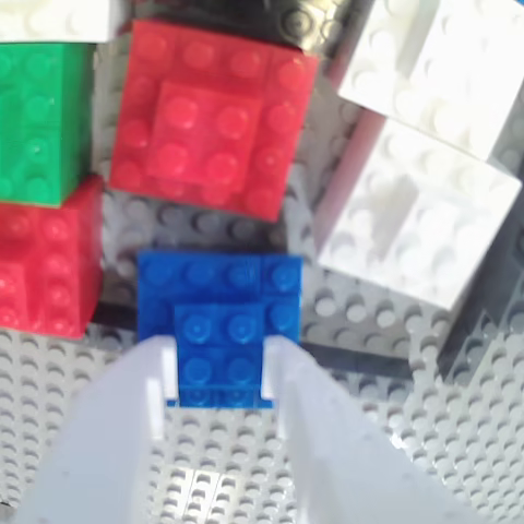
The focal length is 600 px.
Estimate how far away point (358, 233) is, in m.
0.112
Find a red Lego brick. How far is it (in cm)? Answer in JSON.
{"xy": [214, 104], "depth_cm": 9.3}
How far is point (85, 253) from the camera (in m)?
0.123
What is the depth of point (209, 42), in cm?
9.7
